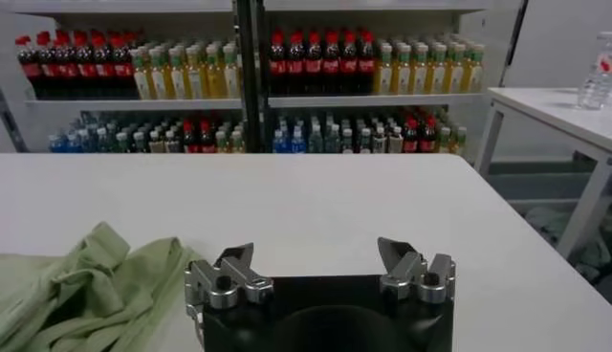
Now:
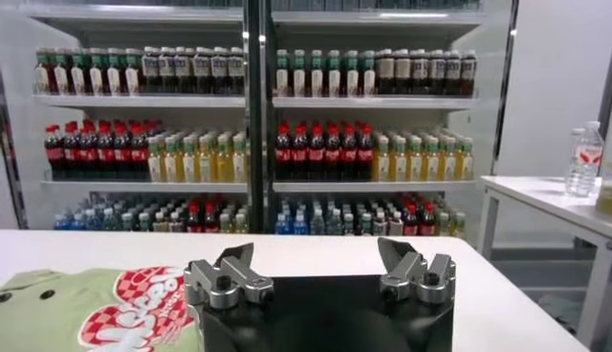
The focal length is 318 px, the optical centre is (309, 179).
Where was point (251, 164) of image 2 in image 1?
[244, 78]
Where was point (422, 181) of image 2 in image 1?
[425, 93]
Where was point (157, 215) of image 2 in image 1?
[152, 134]
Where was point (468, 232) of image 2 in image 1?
[468, 147]
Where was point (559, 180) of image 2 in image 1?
[573, 91]
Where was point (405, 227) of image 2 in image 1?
[405, 142]
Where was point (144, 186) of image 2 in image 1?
[134, 104]
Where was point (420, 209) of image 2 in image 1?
[421, 123]
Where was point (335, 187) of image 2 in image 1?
[333, 101]
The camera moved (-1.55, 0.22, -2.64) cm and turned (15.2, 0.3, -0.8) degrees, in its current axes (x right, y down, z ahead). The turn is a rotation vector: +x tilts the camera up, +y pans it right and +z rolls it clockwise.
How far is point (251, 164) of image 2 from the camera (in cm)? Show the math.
Match in image 1: (244, 78)
Lens distortion: small
With the camera's turn undone = (244, 78) rotated by (-15.2, -0.3, 0.8) degrees = (246, 165)
Parallax in x = 246 − 251 = -5 px, too small to triangulate
Depth by eye ≈ 126.4 cm
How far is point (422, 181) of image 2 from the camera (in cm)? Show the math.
Match in image 1: (425, 93)
Lens distortion: small
With the camera's turn undone = (425, 93) rotated by (-15.2, -0.3, 0.8) degrees = (420, 181)
Parallax in x = 420 − 422 = -2 px, too small to triangulate
Depth by eye ≈ 138.4 cm
